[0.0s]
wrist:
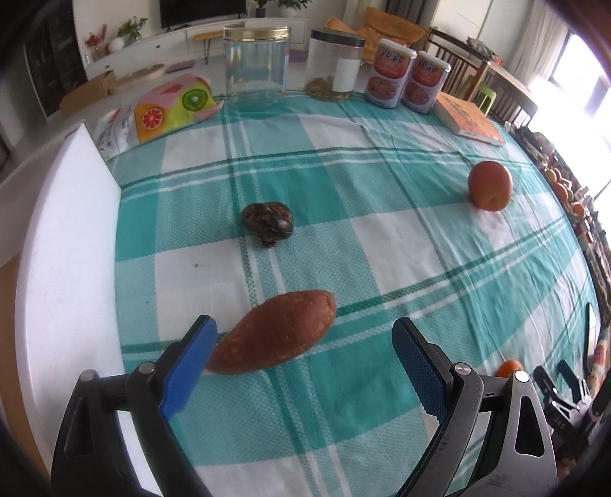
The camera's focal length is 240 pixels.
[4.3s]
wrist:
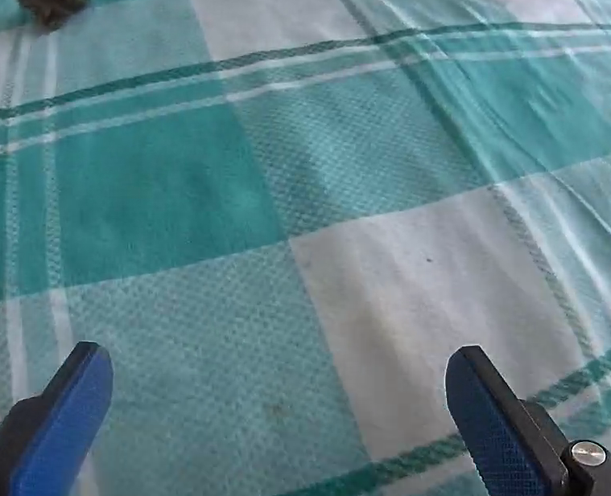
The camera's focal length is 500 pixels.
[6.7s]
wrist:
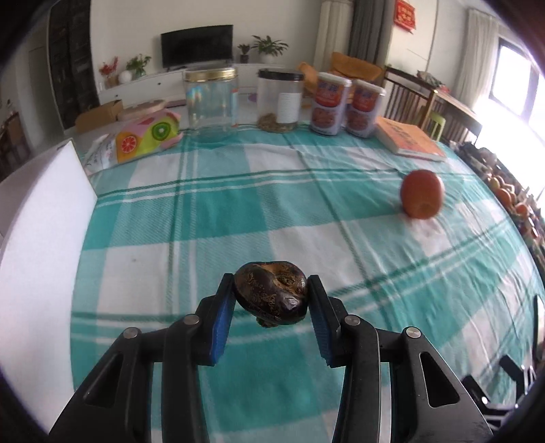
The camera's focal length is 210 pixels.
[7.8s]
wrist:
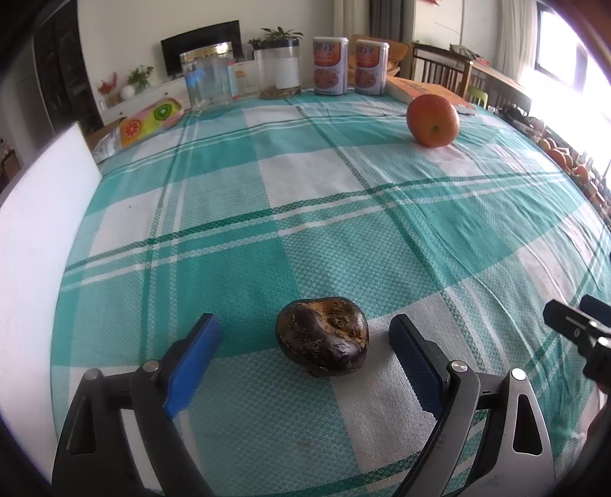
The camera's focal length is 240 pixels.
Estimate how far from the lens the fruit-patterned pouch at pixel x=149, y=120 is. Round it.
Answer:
11 in.
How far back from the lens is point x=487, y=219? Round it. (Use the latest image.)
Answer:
6 in.
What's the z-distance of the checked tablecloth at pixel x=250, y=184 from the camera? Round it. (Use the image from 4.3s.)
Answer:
7 in.
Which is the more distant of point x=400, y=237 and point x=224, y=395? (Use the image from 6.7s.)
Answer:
Point x=400, y=237.
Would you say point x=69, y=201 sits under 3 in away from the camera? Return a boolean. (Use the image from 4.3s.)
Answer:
False
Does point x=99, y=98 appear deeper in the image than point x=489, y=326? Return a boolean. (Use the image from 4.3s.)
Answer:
True
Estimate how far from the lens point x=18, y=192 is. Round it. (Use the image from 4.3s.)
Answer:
6 in.
